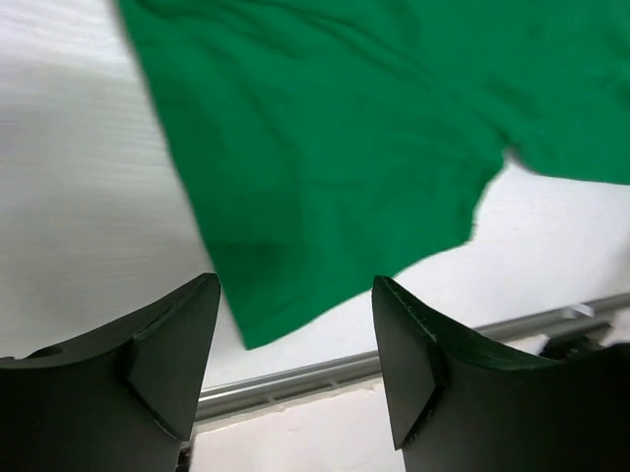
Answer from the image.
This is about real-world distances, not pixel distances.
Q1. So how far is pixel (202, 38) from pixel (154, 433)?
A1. about 0.123 meters

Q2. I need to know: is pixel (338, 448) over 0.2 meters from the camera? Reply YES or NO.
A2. YES

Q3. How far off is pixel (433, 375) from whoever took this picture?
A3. about 0.076 meters

